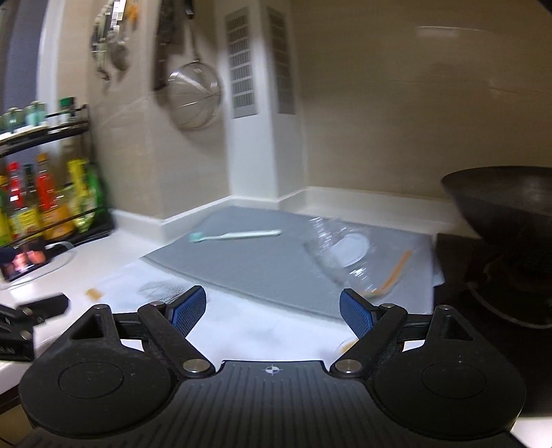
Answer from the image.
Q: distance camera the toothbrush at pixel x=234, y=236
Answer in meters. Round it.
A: 0.51 meters
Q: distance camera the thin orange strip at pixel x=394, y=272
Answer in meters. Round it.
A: 0.32 meters
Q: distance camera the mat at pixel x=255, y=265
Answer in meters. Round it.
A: 0.41 meters
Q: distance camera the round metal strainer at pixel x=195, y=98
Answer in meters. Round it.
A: 0.49 meters
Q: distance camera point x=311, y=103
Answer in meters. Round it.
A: 0.61 meters
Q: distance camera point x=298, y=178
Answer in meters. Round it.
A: 0.67 meters
